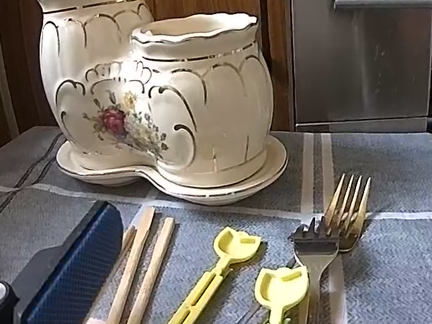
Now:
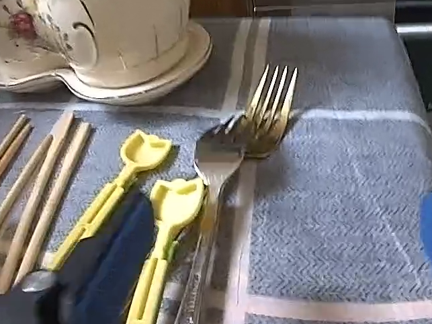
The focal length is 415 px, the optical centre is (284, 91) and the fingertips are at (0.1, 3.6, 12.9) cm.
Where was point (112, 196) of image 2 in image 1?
[212, 283]
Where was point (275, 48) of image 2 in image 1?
[339, 160]
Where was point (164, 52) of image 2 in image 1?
[251, 159]
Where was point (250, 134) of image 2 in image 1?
[336, 232]
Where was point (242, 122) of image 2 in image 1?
[324, 222]
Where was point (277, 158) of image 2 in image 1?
[358, 253]
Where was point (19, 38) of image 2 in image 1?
[106, 132]
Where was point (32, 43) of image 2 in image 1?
[119, 138]
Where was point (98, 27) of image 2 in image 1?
[199, 131]
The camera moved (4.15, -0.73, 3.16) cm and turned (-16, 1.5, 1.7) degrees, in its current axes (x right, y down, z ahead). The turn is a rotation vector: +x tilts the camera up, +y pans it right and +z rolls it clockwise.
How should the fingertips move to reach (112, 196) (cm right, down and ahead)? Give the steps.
Same point in image 1: (212, 283)
Lens distortion: too large to triangulate
Depth by eye ≈ 17.7 cm
Right of the camera ≈ -8.0 cm
Down from the camera ≈ 4.9 cm
Offset = (right, down, depth) - fingertips = (-8.0, 4.9, 17.7) - (0.1, 3.6, 12.9) = (-8.1, 1.3, 4.8) cm
Would the fingertips close on that exact spot? no
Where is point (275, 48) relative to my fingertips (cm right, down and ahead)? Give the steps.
Same point in image 1: (339, 160)
Lens distortion: small
With the camera's turn undone = (339, 160) rotated by (16, -1.5, -1.7) degrees = (328, 42)
Shift in x = 328 - 275 = 53 px
Pixels from centre = 328 - 284 = 44 px
Depth = (focal length · move right - pixels from centre · move ahead) / shift = (415 · 4.15 - 44 · 3.16) / 53 = (1722.25 - 139.04) / 53 = 1583.21 / 53 = 29.9 cm
Right of the camera = (x - centre x) · depth / focal length = (275 - 284) · 29.9 / 415 = -0.6 cm
Down from the camera = (y - centre y) · depth / focal length = (48 - 91) · 29.9 / 415 = -3.1 cm
Offset = (right, down, depth) - fingertips = (-0.6, -3.1, 29.9) - (0.1, 3.6, 12.9) = (-0.7, -6.7, 17.0) cm
Would the fingertips close on that exact spot? no
